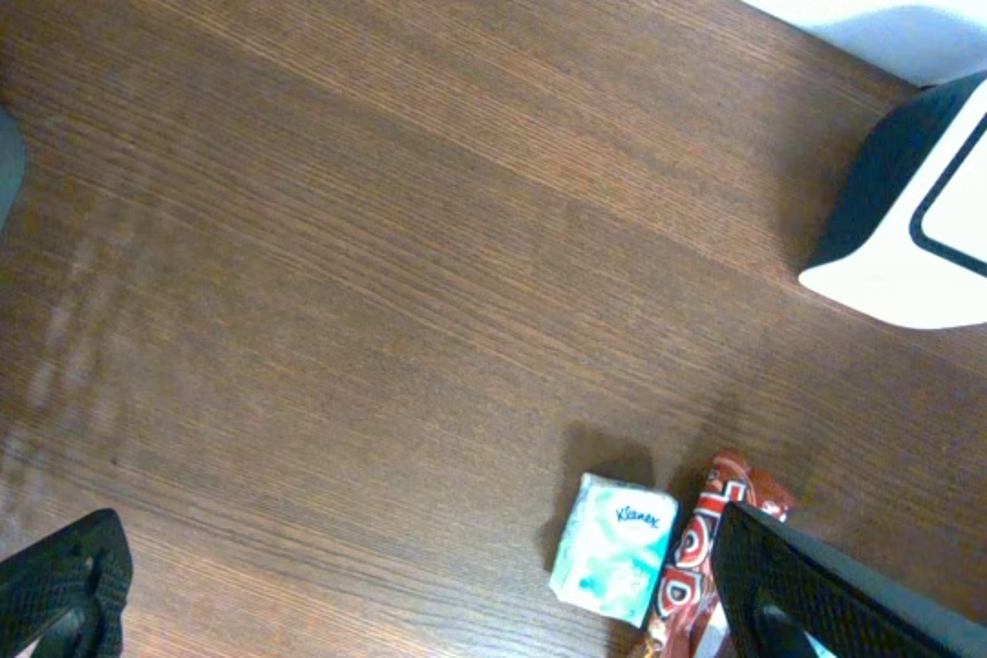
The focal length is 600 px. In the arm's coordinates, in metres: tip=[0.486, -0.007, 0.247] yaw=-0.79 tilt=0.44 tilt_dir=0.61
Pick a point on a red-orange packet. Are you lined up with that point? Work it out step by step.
Red-orange packet: at (686, 618)
Going straight down, the gripper lands at: (390, 379)
Error right in the image ≈ 0.170 m
Error up in the image ≈ -0.136 m
Image right, in the arm's axes = (cos(yaw), sin(yaw)) = (cos(-0.79), sin(-0.79)) = (0.704, -0.710)
Image up, in the arm's axes = (-sin(yaw), cos(yaw)) = (0.710, 0.704)
Move = error right × image right + error up × image up = 0.170 × (0.704, -0.710) + (-0.136) × (0.710, 0.704) = (0.023, -0.216) m
Target = tip + move = (0.486, -0.007) + (0.023, -0.216) = (0.509, -0.223) m
Distance to move = √(0.023² + (-0.216)²) = 0.217 m
Lined up (within 0.02 m)? 0.217 ≥ 0.02, so no
